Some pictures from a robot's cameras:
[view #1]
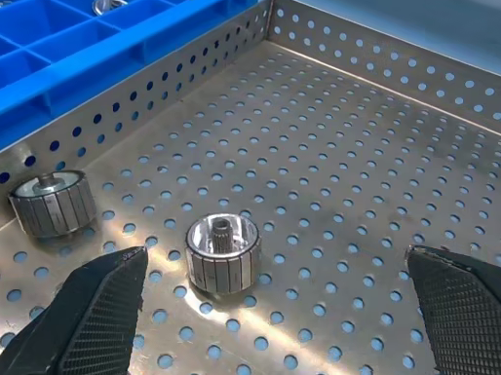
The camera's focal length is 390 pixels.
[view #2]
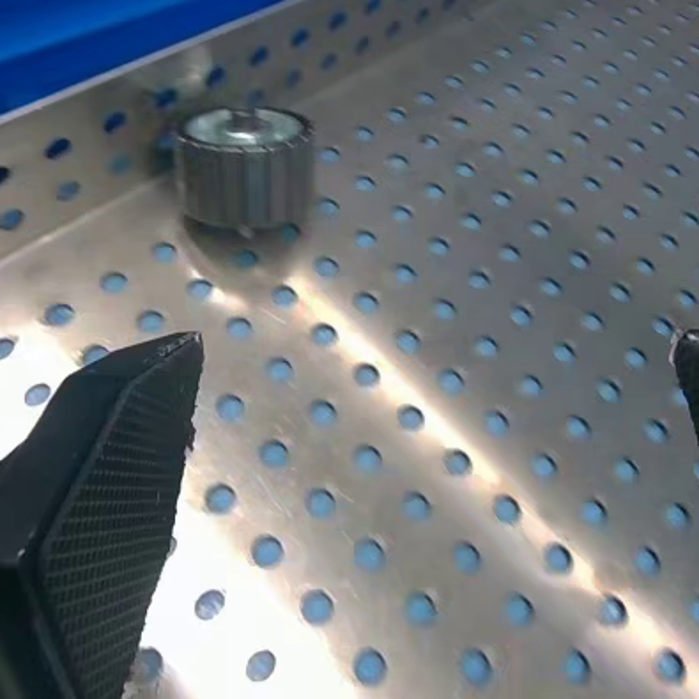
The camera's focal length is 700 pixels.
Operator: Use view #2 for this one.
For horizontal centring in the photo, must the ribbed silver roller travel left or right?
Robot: right
